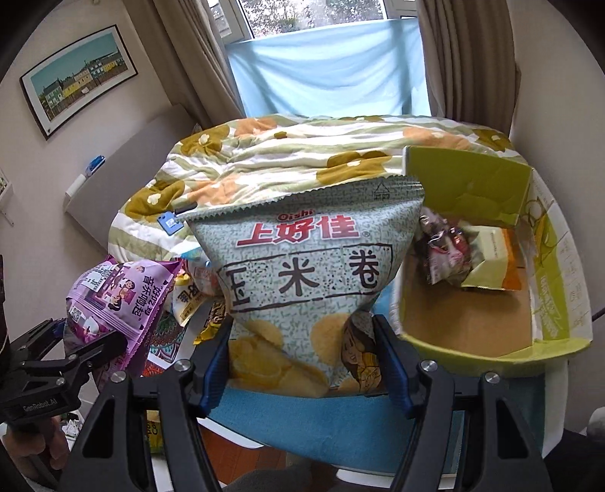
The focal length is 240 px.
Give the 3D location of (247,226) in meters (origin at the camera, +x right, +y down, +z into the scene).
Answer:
(-0.022, -0.008, 0.091)

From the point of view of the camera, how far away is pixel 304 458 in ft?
0.618

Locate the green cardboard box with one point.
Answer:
[547, 304]

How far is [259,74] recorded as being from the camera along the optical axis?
115.6cm

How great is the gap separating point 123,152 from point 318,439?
1.383m

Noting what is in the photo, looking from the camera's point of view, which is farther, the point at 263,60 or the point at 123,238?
the point at 263,60

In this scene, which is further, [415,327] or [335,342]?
[415,327]

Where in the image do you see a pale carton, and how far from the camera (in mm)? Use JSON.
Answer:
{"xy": [469, 323], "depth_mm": 228}

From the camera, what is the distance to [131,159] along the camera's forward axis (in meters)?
0.928

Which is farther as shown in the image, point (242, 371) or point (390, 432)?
point (390, 432)

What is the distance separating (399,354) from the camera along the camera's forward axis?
0.248 feet

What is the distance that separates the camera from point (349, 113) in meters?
1.221

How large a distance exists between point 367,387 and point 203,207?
2.976ft

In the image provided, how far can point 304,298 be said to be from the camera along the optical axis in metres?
0.075

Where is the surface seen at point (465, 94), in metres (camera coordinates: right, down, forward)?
(0.845, -0.812, 0.806)

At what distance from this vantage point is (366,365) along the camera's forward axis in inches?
3.19

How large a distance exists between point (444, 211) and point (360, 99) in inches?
44.66

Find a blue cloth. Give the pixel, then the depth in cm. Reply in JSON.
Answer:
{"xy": [288, 426], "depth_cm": 21.6}

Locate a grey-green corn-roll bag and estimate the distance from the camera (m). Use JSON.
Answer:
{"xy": [307, 273], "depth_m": 0.079}

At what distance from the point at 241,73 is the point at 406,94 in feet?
3.319

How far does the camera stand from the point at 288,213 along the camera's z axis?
0.094 metres

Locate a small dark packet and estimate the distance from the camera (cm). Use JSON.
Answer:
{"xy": [444, 247], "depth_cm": 23.2}
